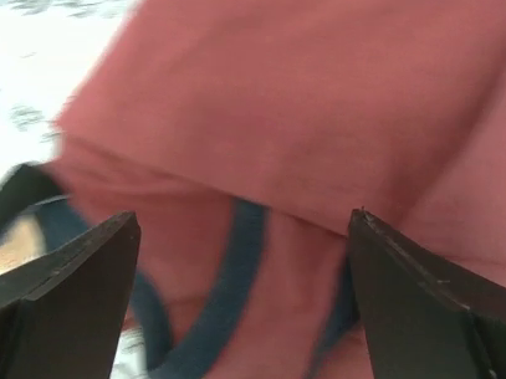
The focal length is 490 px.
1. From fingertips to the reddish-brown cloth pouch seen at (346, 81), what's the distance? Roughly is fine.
0.08 m
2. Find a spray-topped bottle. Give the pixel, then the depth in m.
not in frame
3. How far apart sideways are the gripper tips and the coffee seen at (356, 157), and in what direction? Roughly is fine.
no coffee in this image
